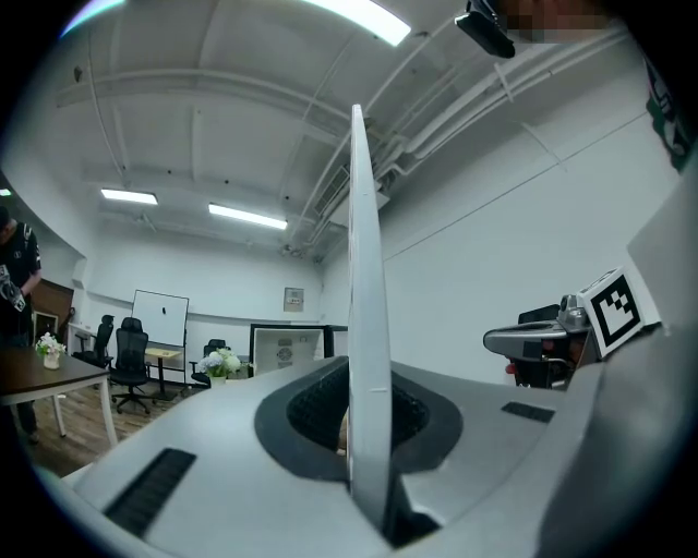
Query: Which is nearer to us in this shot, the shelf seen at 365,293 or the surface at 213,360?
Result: The shelf seen at 365,293 is nearer the lens.
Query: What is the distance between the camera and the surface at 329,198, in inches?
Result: The camera is 84.8in from the surface at 329,198.
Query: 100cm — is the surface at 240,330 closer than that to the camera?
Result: no
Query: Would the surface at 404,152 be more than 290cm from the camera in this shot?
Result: no
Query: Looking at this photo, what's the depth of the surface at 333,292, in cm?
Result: About 356.2cm.
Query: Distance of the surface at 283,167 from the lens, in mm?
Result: Around 2094mm.
